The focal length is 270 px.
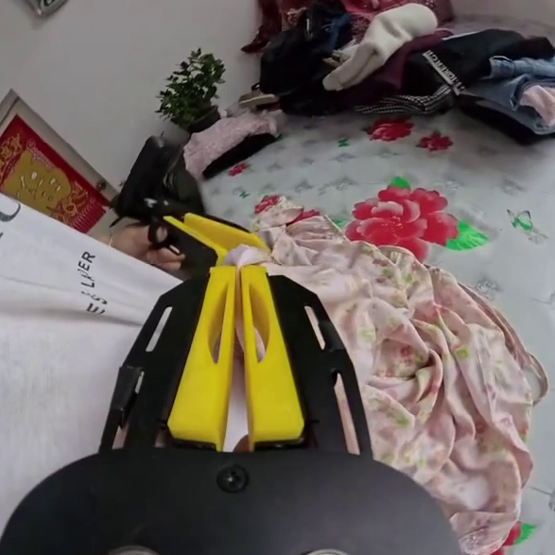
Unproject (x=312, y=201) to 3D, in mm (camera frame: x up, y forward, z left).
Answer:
(180, 629, -88)

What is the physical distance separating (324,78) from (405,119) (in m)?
0.31

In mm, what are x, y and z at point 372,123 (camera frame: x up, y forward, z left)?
(466, 730, -311)

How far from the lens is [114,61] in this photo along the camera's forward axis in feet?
3.39

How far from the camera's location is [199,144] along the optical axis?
0.96 meters

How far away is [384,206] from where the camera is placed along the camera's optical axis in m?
0.52

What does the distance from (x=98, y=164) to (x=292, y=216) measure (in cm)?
147.8

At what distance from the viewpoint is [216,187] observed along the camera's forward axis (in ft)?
3.03

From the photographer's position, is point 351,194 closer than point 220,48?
Yes

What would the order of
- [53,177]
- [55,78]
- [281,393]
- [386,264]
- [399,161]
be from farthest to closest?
[53,177] → [55,78] → [399,161] → [386,264] → [281,393]

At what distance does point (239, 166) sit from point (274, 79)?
1.212 ft

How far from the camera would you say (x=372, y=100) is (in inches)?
28.06

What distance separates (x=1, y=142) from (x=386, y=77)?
2.09 metres

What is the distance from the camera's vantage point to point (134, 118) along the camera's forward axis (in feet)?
4.20

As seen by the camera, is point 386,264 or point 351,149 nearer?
point 386,264

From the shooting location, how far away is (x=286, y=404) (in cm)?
6.6

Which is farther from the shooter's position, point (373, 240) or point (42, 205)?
point (42, 205)

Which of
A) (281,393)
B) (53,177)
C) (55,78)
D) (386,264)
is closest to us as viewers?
(281,393)

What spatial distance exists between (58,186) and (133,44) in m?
1.05

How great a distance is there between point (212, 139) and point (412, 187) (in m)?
0.77

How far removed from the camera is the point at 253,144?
3.093 feet

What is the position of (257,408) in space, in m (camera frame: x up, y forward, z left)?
(-0.034, 0.064, 0.004)

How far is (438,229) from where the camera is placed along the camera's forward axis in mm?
429
